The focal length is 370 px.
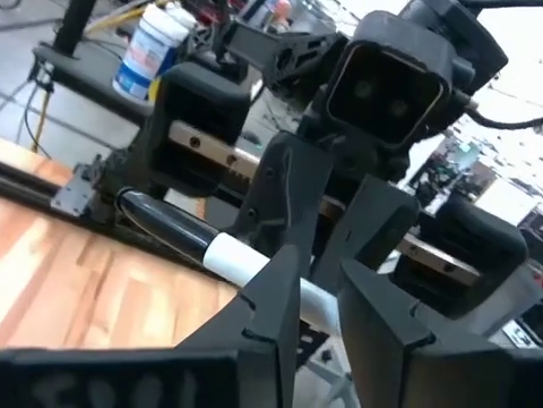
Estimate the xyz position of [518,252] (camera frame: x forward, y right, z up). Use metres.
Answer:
(0.162, 0.113, -0.022)

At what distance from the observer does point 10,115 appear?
2395mm

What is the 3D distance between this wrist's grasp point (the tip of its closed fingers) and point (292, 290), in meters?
0.029

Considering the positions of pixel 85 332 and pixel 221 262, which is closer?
pixel 221 262

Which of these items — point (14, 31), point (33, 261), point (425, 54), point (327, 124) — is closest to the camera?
point (425, 54)

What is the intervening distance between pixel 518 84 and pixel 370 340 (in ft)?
14.648

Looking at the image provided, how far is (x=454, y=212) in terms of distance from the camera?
16.9 centimetres

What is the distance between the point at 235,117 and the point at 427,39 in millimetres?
91

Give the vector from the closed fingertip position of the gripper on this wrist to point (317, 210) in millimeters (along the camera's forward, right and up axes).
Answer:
(42, 5, 17)

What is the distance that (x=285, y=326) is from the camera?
72mm

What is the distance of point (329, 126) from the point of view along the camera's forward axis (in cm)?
17.1

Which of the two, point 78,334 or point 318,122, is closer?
point 318,122

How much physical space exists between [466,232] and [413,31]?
0.094m

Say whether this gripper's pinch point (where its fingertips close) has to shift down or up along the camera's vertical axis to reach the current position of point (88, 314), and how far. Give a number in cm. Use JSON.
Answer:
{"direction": "down", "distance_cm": 14.0}

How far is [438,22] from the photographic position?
18.9cm

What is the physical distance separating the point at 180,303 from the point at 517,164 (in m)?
4.163

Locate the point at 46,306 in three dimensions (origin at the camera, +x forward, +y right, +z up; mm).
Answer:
(512, -309, -141)

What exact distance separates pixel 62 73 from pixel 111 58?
0.703 feet

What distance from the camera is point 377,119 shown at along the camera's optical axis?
16.5 cm

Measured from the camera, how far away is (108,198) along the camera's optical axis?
2.205 feet

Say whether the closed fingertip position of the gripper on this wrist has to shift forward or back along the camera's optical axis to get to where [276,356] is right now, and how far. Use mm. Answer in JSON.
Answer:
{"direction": "back", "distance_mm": 46}

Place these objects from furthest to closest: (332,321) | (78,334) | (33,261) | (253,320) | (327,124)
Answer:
(33,261) → (78,334) → (327,124) → (332,321) → (253,320)

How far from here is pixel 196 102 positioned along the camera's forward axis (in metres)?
0.172

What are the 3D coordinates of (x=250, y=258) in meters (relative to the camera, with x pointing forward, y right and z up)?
(0.127, -0.007, -0.019)

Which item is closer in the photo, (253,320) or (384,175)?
(253,320)

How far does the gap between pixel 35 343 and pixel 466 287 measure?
505 mm

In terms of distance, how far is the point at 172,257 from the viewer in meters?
0.733
